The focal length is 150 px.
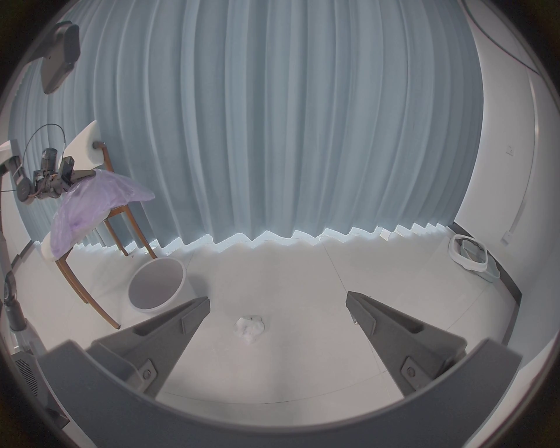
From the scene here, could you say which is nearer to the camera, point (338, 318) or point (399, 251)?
point (338, 318)

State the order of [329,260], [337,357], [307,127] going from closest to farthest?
[337,357]
[307,127]
[329,260]

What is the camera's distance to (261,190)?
74.1 cm

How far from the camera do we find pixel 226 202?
74.6 cm

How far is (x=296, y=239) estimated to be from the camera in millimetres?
905

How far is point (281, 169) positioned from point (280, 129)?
0.18 meters

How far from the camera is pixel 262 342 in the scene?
43.6 centimetres

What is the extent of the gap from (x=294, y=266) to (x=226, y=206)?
1.510ft

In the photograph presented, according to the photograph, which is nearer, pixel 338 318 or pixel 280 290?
pixel 338 318

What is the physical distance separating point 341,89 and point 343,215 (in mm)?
631

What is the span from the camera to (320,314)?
0.52 m

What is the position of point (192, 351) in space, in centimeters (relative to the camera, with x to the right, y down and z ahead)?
(-30.9, 44.0, 38.0)

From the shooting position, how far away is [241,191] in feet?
2.35

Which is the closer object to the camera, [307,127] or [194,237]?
[307,127]

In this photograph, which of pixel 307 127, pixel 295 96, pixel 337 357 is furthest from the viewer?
pixel 307 127

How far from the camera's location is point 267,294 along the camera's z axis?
1.968ft

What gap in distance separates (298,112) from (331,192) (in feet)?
1.38

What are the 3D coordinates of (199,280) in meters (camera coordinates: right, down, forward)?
(-0.383, 0.263, 0.641)

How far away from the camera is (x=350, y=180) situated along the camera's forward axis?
70.9 cm

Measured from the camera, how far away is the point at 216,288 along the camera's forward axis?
613 mm

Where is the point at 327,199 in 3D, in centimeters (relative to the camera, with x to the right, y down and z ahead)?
(24.6, -13.1, 78.4)

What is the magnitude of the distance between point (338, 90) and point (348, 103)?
0.232 feet

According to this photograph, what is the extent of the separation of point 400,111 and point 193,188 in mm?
1072
